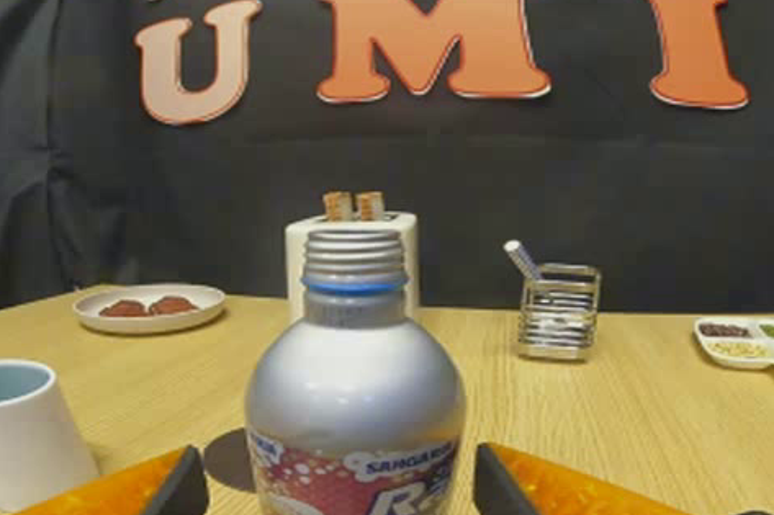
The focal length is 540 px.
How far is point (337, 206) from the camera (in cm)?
63.1
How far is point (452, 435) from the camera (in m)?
0.151
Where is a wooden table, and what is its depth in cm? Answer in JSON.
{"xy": [735, 447], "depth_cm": 27.7}
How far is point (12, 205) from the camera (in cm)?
89.6
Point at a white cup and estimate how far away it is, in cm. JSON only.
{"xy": [7, 434], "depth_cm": 21.5}
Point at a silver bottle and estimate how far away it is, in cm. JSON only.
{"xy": [355, 434], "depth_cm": 13.9}
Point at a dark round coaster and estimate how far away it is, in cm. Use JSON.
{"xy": [229, 461], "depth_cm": 32.8}
